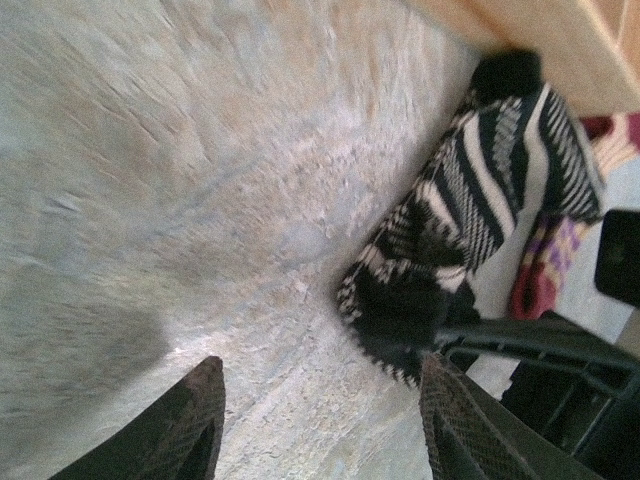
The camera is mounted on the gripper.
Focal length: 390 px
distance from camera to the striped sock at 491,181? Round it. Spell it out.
Eight inches.
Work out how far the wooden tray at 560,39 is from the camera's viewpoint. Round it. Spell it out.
Six inches.
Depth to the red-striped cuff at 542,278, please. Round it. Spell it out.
Eleven inches.
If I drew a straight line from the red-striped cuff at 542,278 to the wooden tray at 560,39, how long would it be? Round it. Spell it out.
Seven inches.
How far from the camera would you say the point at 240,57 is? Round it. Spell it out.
Four inches.
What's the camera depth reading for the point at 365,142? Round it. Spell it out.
Six inches.
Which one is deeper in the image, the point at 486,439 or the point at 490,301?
The point at 490,301.
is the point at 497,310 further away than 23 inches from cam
No.
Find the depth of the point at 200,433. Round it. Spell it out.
Three inches.
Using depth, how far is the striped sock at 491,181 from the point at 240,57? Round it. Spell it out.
Five inches.
